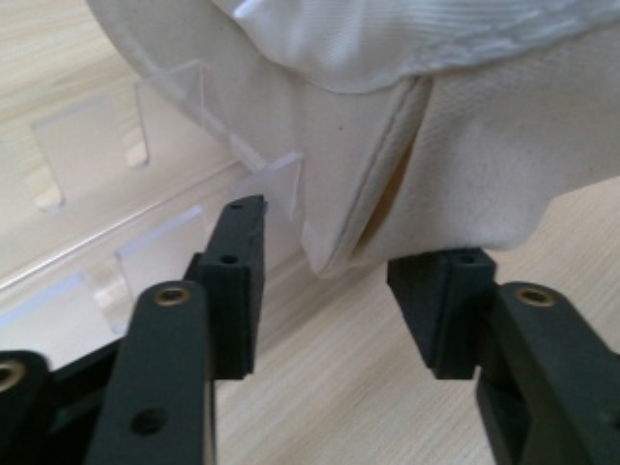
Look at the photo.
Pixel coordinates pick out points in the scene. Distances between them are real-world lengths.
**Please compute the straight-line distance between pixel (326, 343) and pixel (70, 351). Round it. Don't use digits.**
ten centimetres

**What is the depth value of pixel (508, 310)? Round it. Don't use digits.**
seven centimetres

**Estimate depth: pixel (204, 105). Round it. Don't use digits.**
eighteen centimetres

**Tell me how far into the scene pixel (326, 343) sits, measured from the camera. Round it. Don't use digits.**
eighteen centimetres

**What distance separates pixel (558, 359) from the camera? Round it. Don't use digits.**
six centimetres

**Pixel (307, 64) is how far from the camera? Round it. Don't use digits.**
ten centimetres

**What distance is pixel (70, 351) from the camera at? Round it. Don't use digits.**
thirteen centimetres

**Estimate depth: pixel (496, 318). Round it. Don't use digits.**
eight centimetres

